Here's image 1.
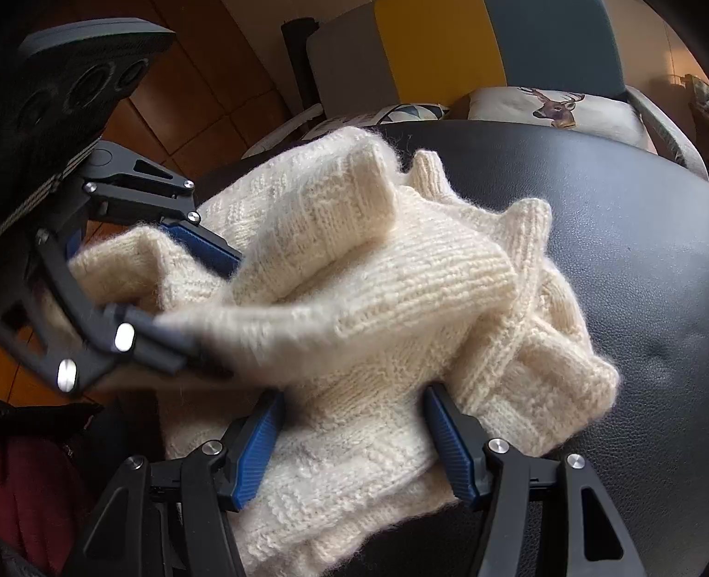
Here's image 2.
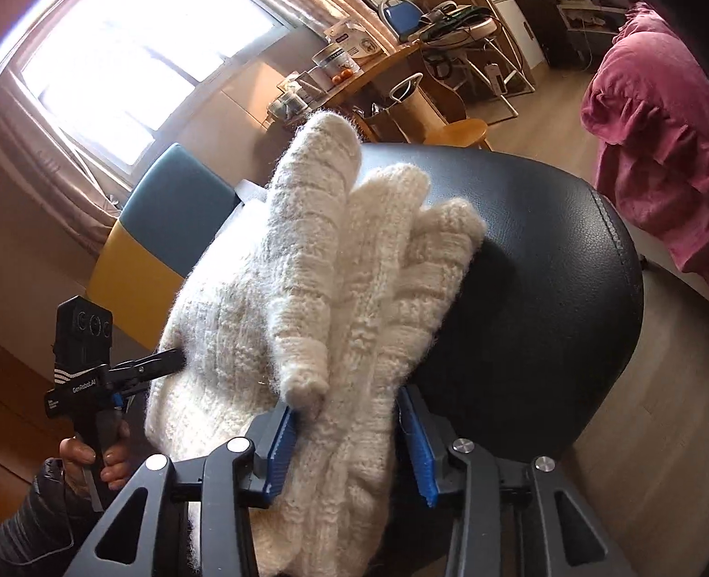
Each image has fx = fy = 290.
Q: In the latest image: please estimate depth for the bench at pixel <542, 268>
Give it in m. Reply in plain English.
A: The estimated depth of the bench at pixel <542, 268> from the camera is 0.125 m.
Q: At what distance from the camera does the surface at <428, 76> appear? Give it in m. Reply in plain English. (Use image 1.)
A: Relative to the camera, the surface at <428, 76> sits at a depth of 0.858 m.
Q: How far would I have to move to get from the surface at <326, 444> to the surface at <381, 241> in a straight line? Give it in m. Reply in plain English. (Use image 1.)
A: From the surface at <326, 444> to the surface at <381, 241> it is 0.073 m.
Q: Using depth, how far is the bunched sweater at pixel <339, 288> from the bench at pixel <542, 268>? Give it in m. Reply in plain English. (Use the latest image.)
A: The bunched sweater at pixel <339, 288> and the bench at pixel <542, 268> sit about 0.104 m from each other.
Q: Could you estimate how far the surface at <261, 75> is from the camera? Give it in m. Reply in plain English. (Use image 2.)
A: Measured from the camera, the surface at <261, 75> is 1.030 m away.
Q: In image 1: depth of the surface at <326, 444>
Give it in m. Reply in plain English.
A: Measured from the camera, the surface at <326, 444> is 0.087 m away.
